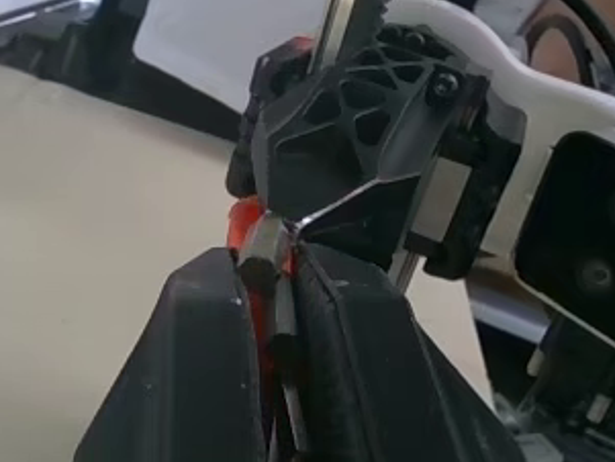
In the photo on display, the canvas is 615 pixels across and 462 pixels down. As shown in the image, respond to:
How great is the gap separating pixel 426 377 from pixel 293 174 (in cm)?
4.5

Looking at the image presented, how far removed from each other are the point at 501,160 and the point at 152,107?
670 millimetres

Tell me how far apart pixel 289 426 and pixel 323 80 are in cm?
7.1

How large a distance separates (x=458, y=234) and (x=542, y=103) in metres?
0.035

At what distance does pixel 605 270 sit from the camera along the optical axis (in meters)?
0.185

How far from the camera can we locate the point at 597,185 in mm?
181

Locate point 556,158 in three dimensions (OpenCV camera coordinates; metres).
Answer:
(0.054, -0.016, 0.184)

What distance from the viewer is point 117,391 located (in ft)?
0.234

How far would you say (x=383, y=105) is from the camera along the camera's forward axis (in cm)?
14.3

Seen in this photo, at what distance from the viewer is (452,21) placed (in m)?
0.196

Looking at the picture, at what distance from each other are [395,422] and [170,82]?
76.2cm

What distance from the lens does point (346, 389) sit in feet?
0.229

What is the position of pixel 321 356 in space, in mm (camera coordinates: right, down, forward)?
(1, 12, 76)

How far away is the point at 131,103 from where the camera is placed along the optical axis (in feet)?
2.721

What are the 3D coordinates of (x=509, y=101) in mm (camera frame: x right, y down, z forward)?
(46, -30, 191)

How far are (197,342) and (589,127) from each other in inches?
5.47

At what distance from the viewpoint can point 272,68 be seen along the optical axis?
18.1 cm

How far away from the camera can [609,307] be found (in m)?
0.187
